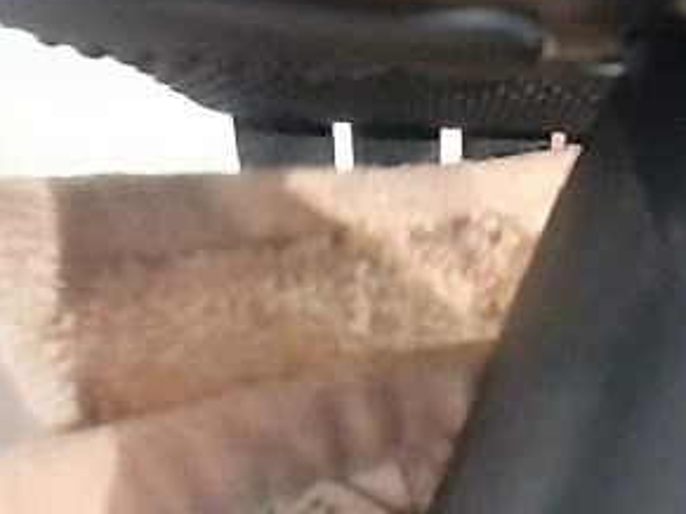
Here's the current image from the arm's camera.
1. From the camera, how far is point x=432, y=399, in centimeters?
8.6 centimeters
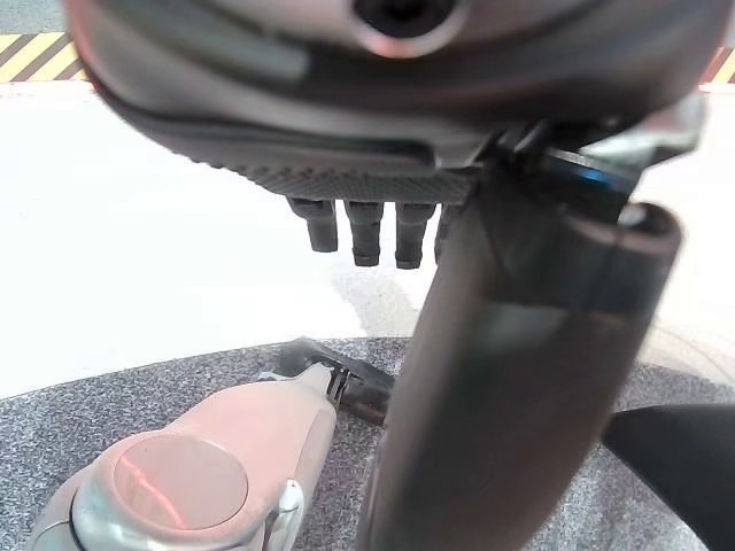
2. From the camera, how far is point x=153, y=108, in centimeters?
6.4 centimeters
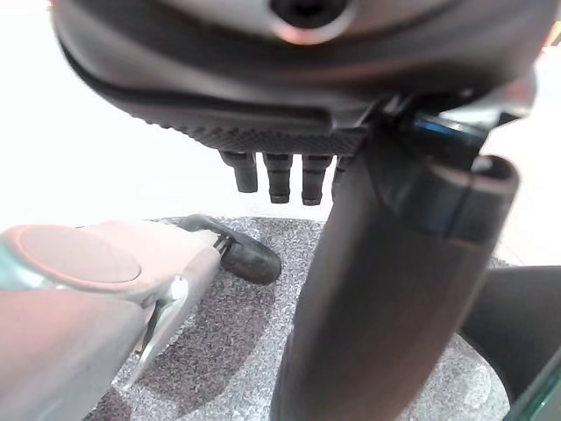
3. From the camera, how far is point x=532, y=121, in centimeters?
62.1 centimeters
